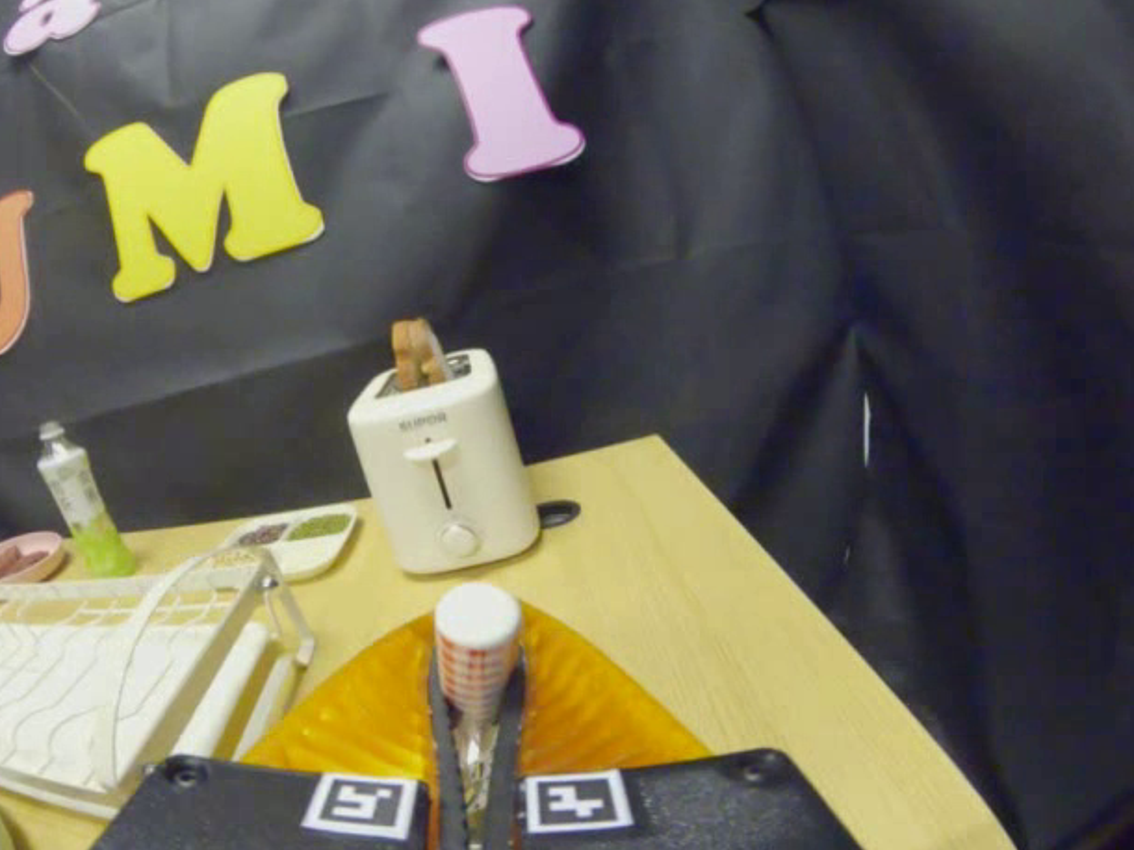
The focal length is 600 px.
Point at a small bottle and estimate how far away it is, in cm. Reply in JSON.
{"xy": [62, 463], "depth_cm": 52.7}
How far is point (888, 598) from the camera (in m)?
0.71
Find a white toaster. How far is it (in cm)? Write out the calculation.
Location: (433, 431)
Opposite edges: (370, 486), (516, 444)
Span in the image = √((516 − 370)² + (486 − 444)²) = 152 px
Real span ≈ 11.6 cm
Distance from the camera = focal length × real span ÷ span in the image = 600 × 11.6 ÷ 152 = 45.8 cm
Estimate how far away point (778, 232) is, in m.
0.73
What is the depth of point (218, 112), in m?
0.71
